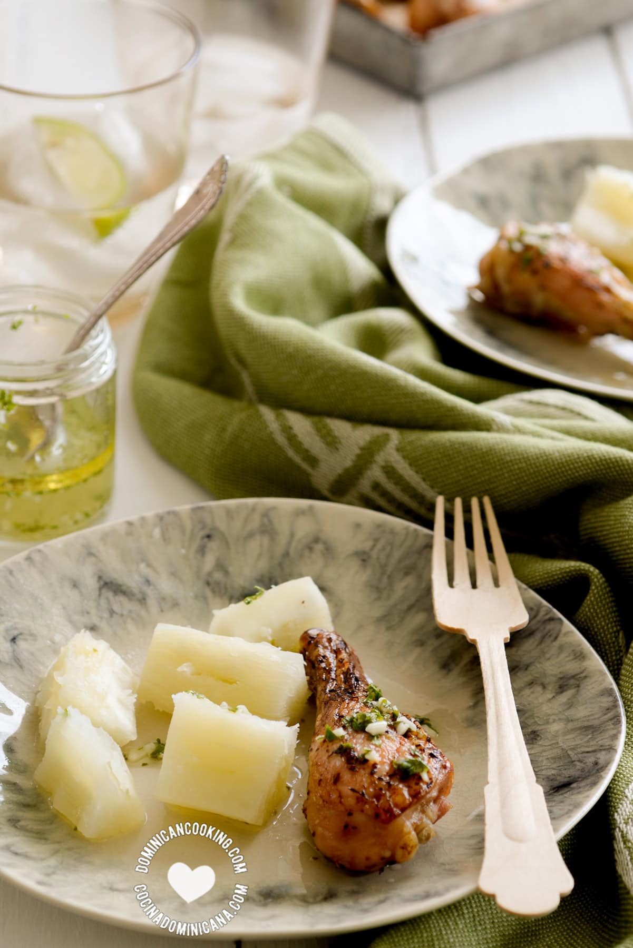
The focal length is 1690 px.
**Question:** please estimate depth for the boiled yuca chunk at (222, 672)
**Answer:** The range from the camera to the boiled yuca chunk at (222, 672) is 55.4 centimetres.

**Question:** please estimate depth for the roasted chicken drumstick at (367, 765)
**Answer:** The range from the camera to the roasted chicken drumstick at (367, 765) is 50.2 centimetres.

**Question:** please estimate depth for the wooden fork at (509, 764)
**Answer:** The range from the camera to the wooden fork at (509, 764) is 50.4 centimetres.

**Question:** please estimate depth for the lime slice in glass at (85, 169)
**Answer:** The range from the camera to the lime slice in glass at (85, 169) is 72.9 centimetres.

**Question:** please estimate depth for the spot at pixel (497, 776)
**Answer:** The range from the camera to the spot at pixel (497, 776) is 50.0 centimetres.

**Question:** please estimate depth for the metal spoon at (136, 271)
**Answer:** The range from the camera to the metal spoon at (136, 271) is 66.3 centimetres.

